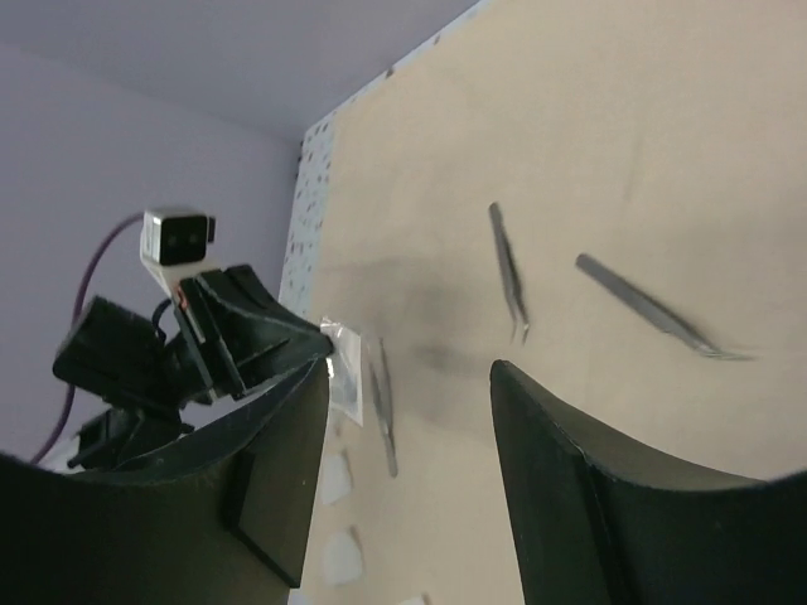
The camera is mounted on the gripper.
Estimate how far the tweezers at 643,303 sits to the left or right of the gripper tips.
12.7 cm to the right.

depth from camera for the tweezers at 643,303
27.1 cm.

